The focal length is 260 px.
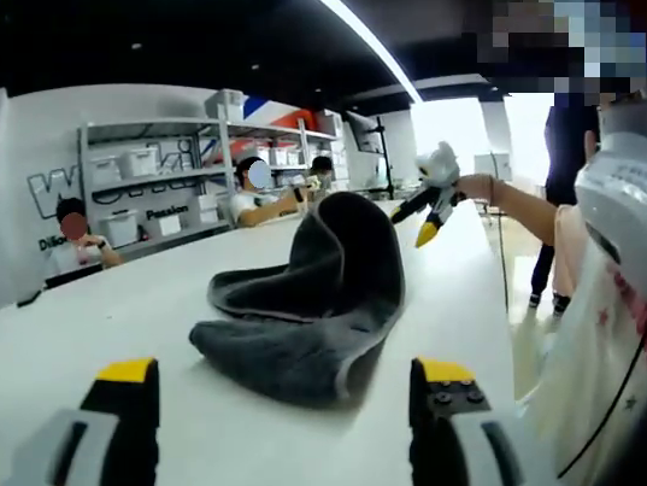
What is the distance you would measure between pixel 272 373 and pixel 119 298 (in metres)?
0.503

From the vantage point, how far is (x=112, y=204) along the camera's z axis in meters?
2.064

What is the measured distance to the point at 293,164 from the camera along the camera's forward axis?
413.1 cm

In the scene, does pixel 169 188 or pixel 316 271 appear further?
pixel 169 188

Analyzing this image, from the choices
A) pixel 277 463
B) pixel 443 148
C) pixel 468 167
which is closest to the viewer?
pixel 277 463

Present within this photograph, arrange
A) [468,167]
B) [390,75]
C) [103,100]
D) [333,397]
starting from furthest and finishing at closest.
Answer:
[468,167] > [390,75] > [103,100] > [333,397]

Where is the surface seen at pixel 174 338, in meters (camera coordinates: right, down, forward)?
(-0.209, 0.137, 0.297)

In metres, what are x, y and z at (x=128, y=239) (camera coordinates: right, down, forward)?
(-1.722, -0.039, 1.771)

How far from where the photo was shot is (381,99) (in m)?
5.310

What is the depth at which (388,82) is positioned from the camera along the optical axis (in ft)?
15.357

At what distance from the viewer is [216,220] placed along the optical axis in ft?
8.943

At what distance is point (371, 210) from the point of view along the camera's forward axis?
0.361 metres

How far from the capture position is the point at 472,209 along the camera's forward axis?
1071mm

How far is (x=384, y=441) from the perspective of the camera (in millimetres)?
137

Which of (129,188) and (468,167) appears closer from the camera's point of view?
(129,188)

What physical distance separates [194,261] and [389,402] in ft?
2.443

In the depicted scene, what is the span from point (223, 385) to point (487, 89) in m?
6.512

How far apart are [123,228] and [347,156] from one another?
4795 millimetres

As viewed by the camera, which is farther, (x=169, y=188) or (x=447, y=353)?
(x=169, y=188)

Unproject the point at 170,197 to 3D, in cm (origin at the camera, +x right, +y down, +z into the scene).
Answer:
(-194.4, -60.1, 279.5)

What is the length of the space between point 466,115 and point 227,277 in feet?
20.387

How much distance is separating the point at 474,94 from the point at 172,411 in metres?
6.496

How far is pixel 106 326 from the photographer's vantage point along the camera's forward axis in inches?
12.55
